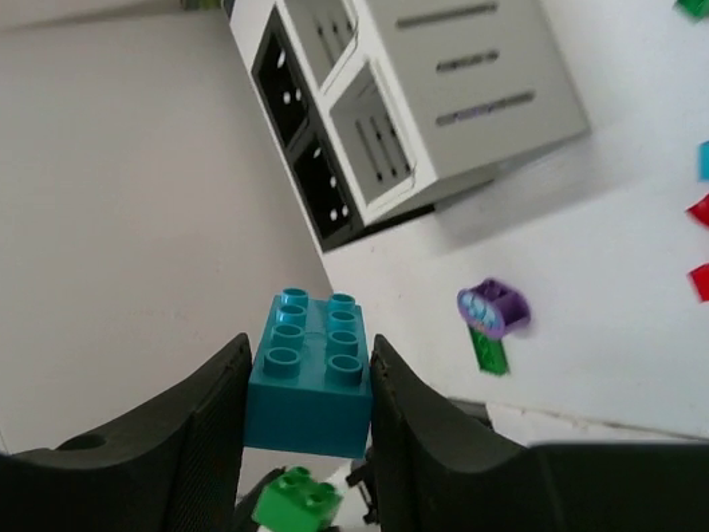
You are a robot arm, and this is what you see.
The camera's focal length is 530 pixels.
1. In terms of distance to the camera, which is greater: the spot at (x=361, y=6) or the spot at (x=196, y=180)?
The spot at (x=196, y=180)
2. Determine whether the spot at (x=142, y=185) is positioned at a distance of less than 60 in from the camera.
Yes
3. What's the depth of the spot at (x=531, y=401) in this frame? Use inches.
20.2 in
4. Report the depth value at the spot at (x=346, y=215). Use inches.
19.7 in
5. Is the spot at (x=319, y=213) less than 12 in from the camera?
No
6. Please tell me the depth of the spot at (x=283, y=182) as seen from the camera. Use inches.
38.6 in
